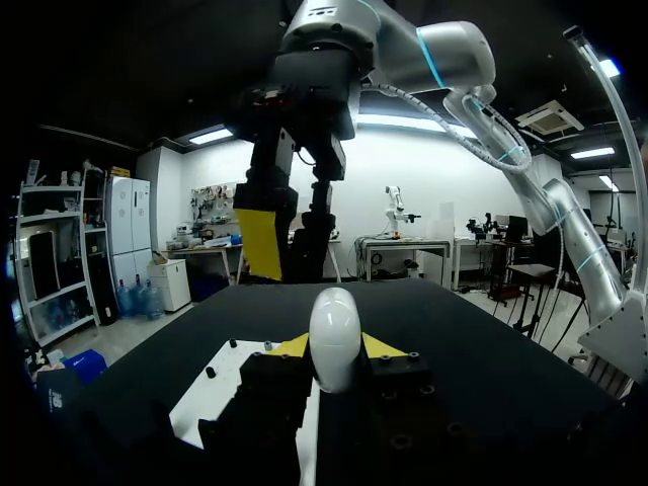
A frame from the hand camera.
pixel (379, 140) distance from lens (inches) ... 115
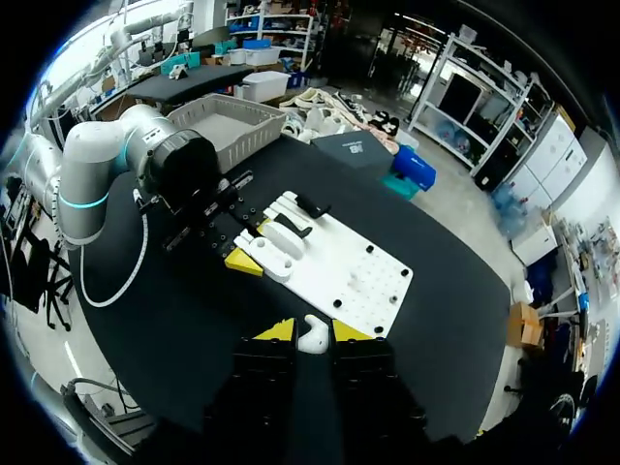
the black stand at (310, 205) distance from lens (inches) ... 15
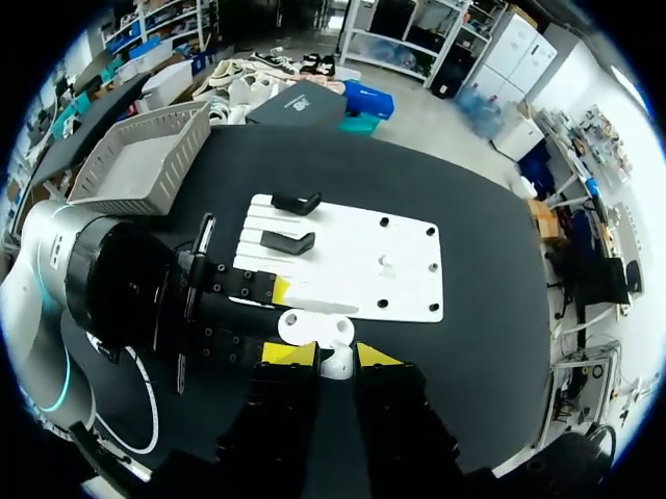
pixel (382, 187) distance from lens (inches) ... 14
